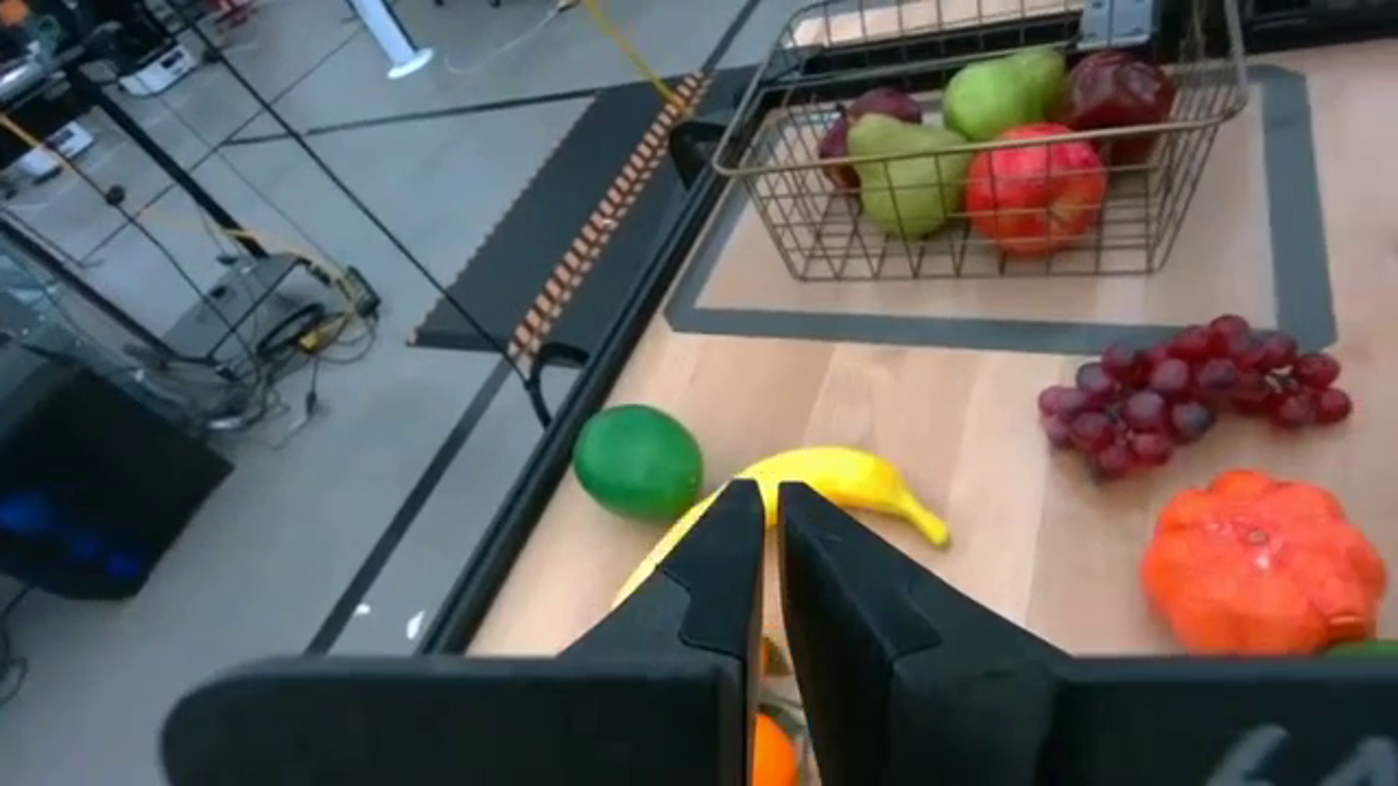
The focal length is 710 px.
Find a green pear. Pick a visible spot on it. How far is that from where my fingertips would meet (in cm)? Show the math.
Where the fingertips would meet: pixel (770, 523), depth ~ 11.0 cm
Green pear: pixel (909, 186), depth ~ 47.4 cm
Forward = object depth - fingertip depth = 47.4 - 11.0 = 36.4 cm
Right of the fingertips ~ 12.8 cm
Down from the fingertips ~ -16.2 cm
Distance = sqrt(forward**2 + right**2 + down**2) = sqrt(36.4**2 + 12.8**2 + (-16.2)**2) = 41.8 cm
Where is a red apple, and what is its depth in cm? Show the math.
Position in the image: (1036, 186)
Edge pixels: (1036, 145), (1036, 254)
Apparent size = 254 - 145 = 109 px
True size ~ 6.7 cm
Distance from the camera = focal length * true size / apparent size = 710 * 6.7 / 109 = 43.6 cm
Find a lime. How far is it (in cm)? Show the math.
Position in the image: (638, 459)
Edge pixels: (575, 451), (703, 472)
Apparent size = sqrt((703 - 575)**2 + (472 - 451)**2) = 130 px
True size ~ 7.6 cm
Distance from the camera = focal length * true size / apparent size = 710 * 7.6 / 130 = 41.5 cm
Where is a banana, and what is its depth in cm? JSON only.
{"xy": [846, 472], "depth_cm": 38.3}
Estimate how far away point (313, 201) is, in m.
3.31
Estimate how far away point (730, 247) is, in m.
0.59
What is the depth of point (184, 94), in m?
4.95
